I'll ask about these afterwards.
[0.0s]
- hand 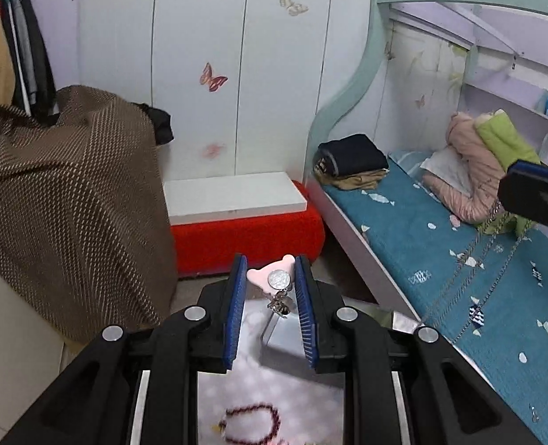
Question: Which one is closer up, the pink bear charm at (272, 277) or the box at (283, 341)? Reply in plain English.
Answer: That's the pink bear charm.

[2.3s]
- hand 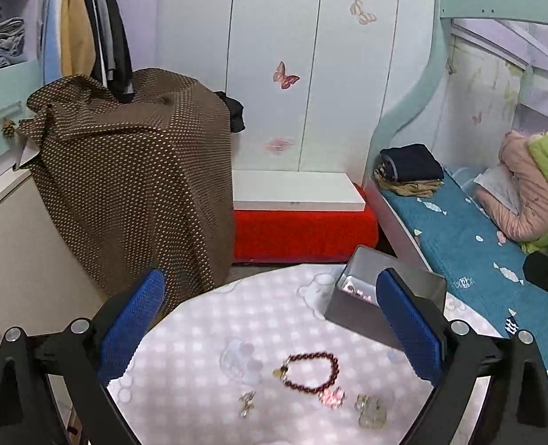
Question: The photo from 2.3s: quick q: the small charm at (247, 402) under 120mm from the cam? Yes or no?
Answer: No.

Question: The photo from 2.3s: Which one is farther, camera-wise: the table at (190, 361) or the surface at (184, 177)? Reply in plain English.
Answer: The surface at (184, 177) lies farther out.

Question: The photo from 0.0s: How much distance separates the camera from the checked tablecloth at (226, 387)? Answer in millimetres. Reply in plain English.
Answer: Depth: 282mm.

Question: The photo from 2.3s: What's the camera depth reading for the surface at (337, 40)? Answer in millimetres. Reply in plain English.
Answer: 1031mm from the camera.

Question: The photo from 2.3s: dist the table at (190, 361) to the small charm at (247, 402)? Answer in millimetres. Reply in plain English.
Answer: About 84mm, straight-line.

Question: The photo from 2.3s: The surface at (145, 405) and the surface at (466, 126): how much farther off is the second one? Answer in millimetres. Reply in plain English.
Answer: 1052mm.

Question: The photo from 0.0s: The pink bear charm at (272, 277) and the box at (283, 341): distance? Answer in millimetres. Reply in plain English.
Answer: Estimated: 180mm.

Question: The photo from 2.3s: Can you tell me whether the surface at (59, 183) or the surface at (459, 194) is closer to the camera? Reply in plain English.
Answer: That would be the surface at (59, 183).

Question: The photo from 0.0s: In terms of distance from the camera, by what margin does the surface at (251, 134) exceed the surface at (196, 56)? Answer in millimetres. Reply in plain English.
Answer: 294mm farther.

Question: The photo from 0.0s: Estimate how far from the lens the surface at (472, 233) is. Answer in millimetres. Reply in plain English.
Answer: Roughly 1012mm.

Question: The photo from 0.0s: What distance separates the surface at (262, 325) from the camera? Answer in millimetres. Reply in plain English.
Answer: I'd estimate 361mm.

